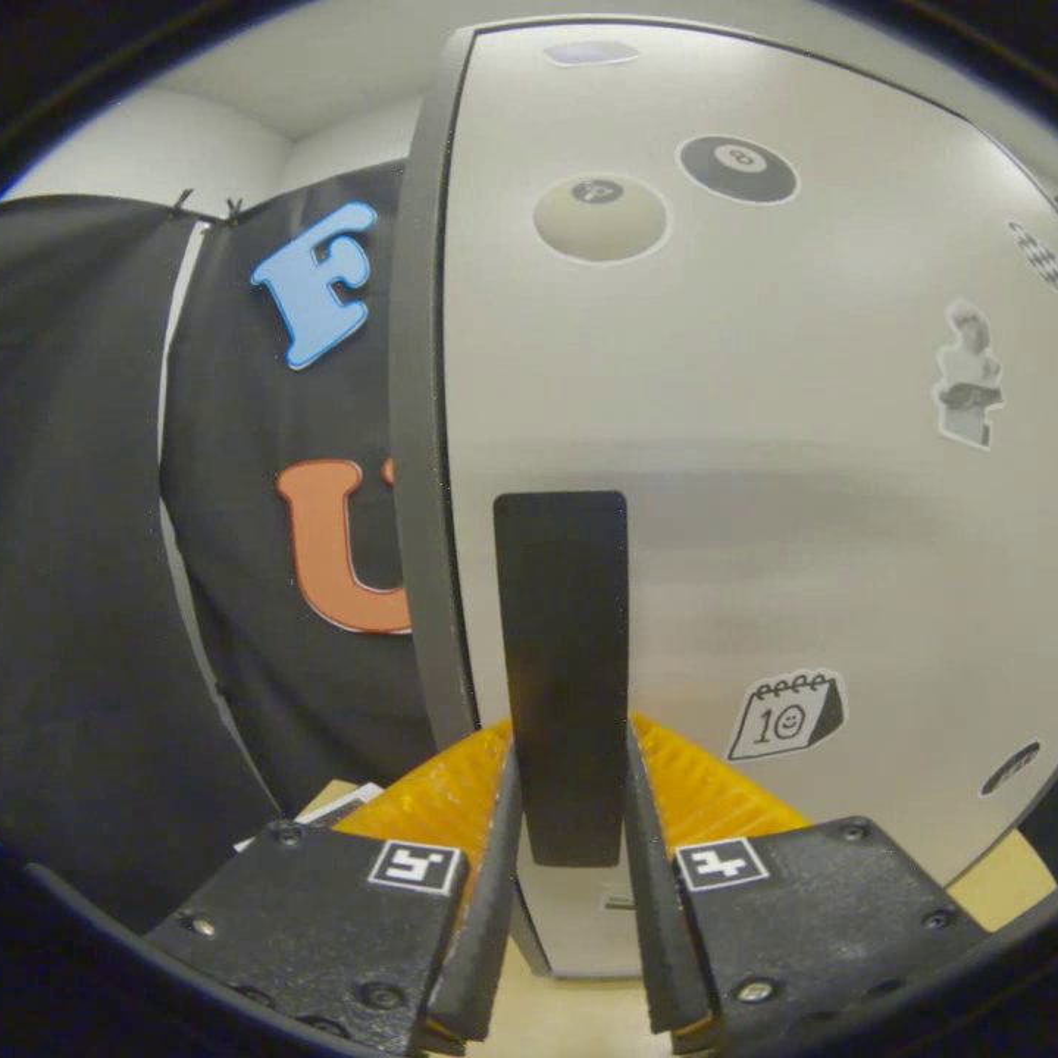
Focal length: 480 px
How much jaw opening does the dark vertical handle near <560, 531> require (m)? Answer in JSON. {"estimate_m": 0.030}
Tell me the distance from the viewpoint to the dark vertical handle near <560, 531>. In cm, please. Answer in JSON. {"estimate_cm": 11.2}
